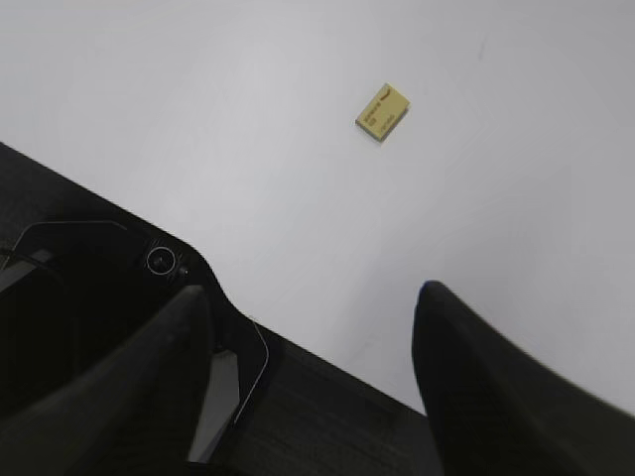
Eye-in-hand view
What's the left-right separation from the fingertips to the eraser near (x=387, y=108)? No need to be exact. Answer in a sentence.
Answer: To be in line with the eraser near (x=387, y=108), the fingertips should slide 53 mm to the right.
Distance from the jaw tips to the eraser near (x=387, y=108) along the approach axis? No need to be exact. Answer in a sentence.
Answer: The eraser near (x=387, y=108) lies ahead of the gripper tips, along the gripper axis, by 223 mm.
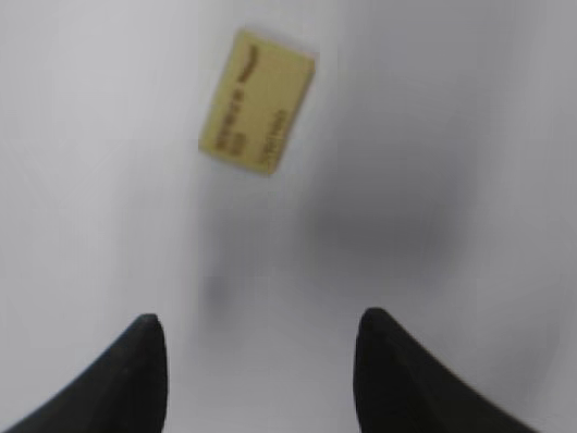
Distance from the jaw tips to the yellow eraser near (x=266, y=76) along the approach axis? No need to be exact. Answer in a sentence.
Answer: The yellow eraser near (x=266, y=76) lies ahead of the gripper tips, along the gripper axis, by 39 mm.
